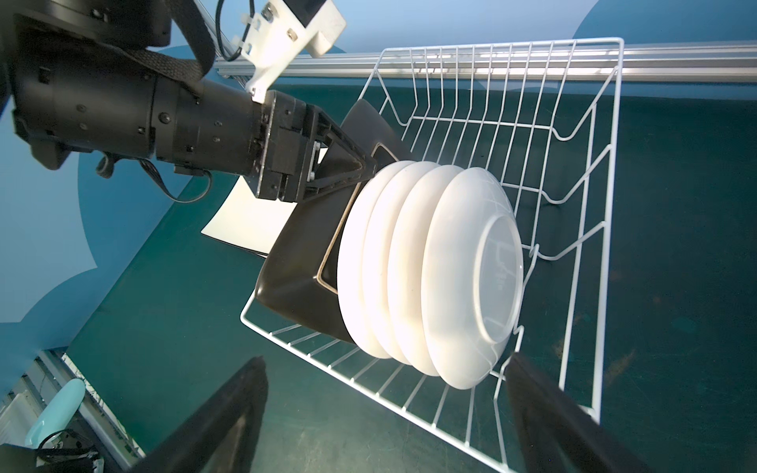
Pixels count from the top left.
By how much, and which way, is the black square plate near x=300, y=254 off to the side of the gripper? Roughly is fine. 61 mm left, roughly.
what's the forward distance to the black square plate near x=300, y=254 from the fingertips along the tool axis
Roughly is fine. Approx. 114 mm.
